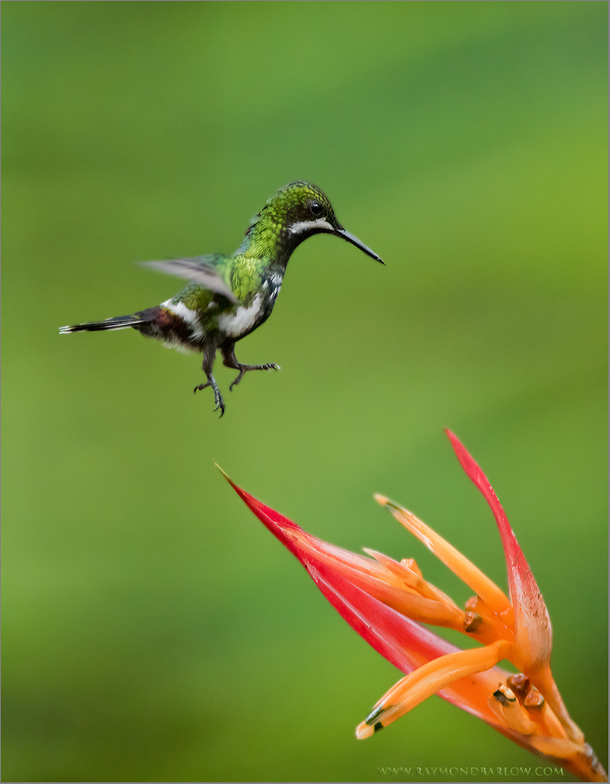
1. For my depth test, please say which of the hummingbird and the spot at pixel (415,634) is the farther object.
the spot at pixel (415,634)
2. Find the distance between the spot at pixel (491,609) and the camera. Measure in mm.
~248 millimetres
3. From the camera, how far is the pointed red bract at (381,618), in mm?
~242 millimetres
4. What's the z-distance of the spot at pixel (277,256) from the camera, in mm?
~205 millimetres
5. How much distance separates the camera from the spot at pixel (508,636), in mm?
~245 millimetres
